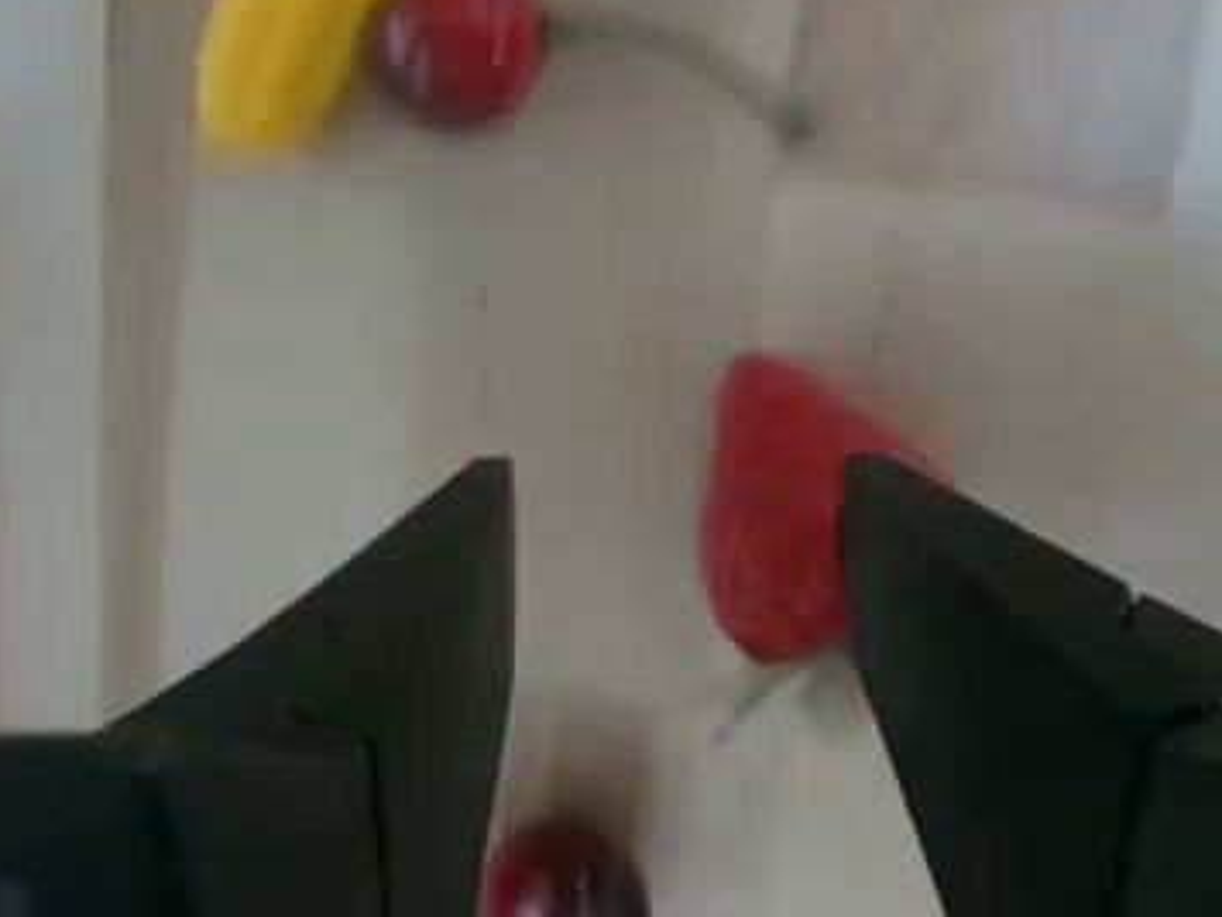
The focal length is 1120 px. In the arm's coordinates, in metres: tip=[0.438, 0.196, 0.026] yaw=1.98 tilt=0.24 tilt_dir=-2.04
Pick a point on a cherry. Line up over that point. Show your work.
Cherry: pixel (458, 32)
Spot straight below the gripper: (696, 405)
Gap right in the picture: about -0.028 m
Gap up in the picture: about 0.046 m
Picture right, in the arm's axes = (cos(yaw), sin(yaw)) = (cos(1.98), sin(1.98)) = (-0.398, 0.917)
Picture up, in the arm's axes = (-sin(yaw), cos(yaw)) = (-0.917, -0.398)
Move = gap right * picture right + gap up * picture up = -0.028 * (-0.398, 0.917) + 0.046 * (-0.917, -0.398) = (-0.031, -0.044) m
Target = tip + move = (0.438, 0.196) + (-0.031, -0.044) = (0.407, 0.152) m
Distance to move = sqrt((-0.031)^2 + (-0.044)^2) = 0.054 m
Lined up to begin with (within 0.02 m)? 0.054 >= 0.02, so no
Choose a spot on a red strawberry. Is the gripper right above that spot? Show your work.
Red strawberry: pixel (770, 510)
Spot straight below the gripper: (696, 405)
Gap right in the picture: about 0.009 m
Gap up in the picture: about -0.009 m
Picture right, in the arm's axes = (cos(yaw), sin(yaw)) = (cos(1.98), sin(1.98)) = (-0.398, 0.917)
Picture up, in the arm's axes = (-sin(yaw), cos(yaw)) = (-0.917, -0.398)
Move = gap right * picture right + gap up * picture up = 0.009 * (-0.398, 0.917) + (-0.009) * (-0.917, -0.398) = (0.005, 0.012) m
Target = tip + move = (0.438, 0.196) + (0.005, 0.012) = (0.443, 0.208) m
Distance to move = sqrt(0.005^2 + 0.012^2) = 0.013 m
Lined up (within 0.02 m)? 0.013 < 0.02, so yes
